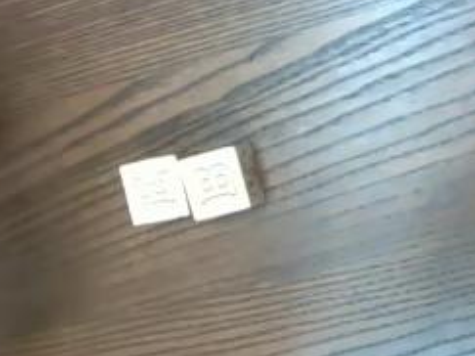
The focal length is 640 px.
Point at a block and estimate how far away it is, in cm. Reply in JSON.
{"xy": [149, 177], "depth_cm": 30.7}
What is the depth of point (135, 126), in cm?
33.5
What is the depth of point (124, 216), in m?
0.347
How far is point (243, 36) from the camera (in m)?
0.314
